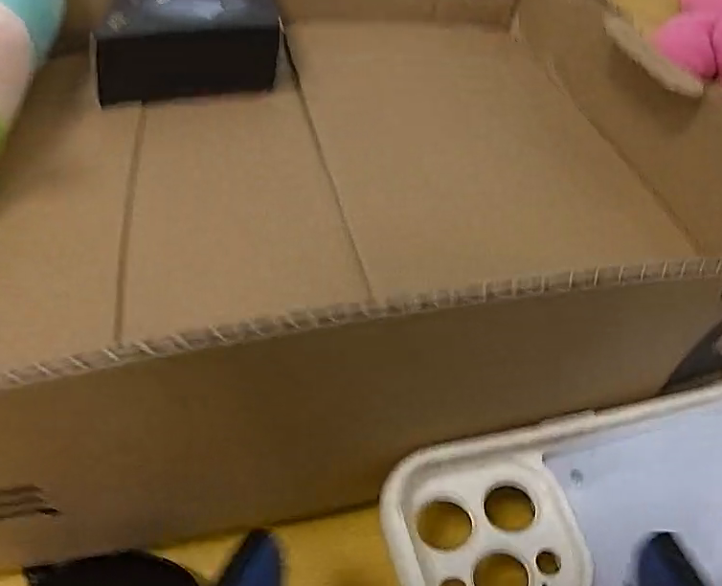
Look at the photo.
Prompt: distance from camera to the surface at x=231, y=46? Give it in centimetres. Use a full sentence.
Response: The distance from the camera to the surface at x=231, y=46 is 28.6 centimetres.

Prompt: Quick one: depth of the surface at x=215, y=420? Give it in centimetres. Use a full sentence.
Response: The camera is separated from the surface at x=215, y=420 by 11.1 centimetres.

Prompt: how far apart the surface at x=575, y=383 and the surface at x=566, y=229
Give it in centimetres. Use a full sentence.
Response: In the real scene, the surface at x=575, y=383 and the surface at x=566, y=229 are separated by 13.1 centimetres, point to point.

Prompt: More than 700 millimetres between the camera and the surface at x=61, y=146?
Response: no

